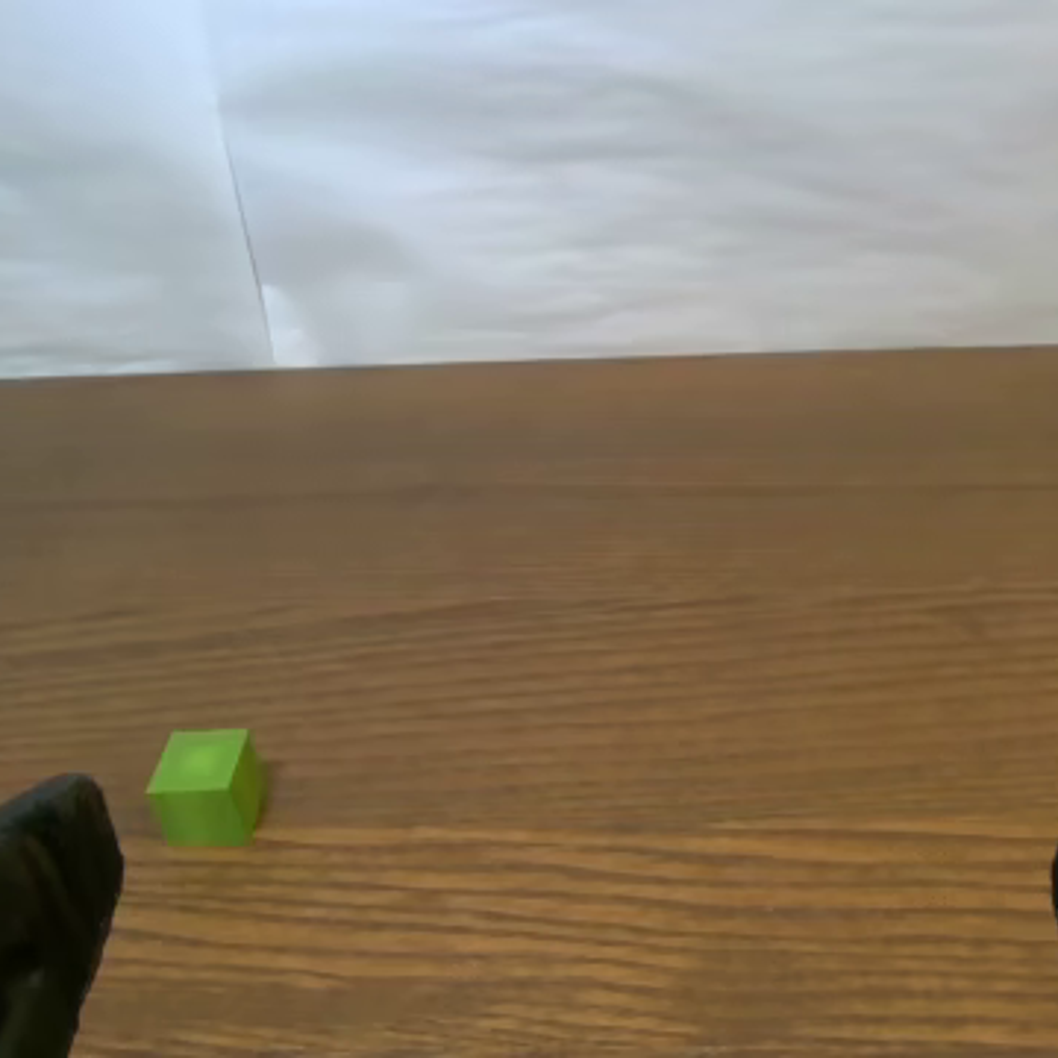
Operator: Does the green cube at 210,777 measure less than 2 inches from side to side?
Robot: Yes.
